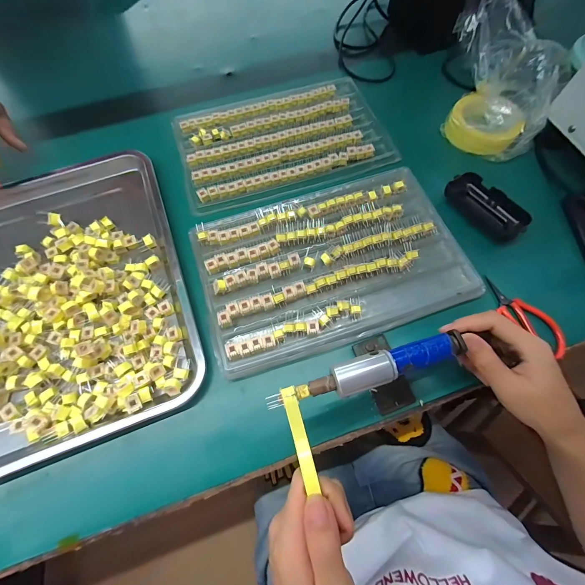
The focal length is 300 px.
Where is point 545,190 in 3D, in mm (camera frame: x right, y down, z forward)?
(376, -152, 439)

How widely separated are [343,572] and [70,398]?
306 millimetres

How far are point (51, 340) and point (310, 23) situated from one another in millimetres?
733

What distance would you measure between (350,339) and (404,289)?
94 millimetres

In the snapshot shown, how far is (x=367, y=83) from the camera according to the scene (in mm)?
554

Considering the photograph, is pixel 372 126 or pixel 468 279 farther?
pixel 372 126

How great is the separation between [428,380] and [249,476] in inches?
9.18

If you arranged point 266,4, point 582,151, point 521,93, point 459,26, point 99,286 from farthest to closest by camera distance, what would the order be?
1. point 266,4
2. point 459,26
3. point 521,93
4. point 582,151
5. point 99,286

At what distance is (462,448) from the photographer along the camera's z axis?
1.530 feet

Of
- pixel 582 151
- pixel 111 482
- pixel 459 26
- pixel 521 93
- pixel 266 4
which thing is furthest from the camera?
pixel 266 4

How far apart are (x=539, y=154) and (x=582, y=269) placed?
18.9 cm

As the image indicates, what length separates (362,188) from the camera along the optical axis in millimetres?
416

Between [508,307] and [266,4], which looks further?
[266,4]

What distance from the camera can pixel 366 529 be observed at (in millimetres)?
362

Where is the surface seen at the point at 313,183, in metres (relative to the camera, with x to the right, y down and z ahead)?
(0.031, -0.164, 0.446)

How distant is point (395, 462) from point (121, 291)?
464 mm

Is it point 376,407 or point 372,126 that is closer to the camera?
point 376,407

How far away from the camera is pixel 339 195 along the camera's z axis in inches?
16.08

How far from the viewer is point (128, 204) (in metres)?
0.435

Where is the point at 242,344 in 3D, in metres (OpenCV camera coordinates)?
(-0.055, 0.058, 0.325)

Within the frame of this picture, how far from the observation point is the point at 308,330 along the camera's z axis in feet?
1.080

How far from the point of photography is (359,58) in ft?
1.881

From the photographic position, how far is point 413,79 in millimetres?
525
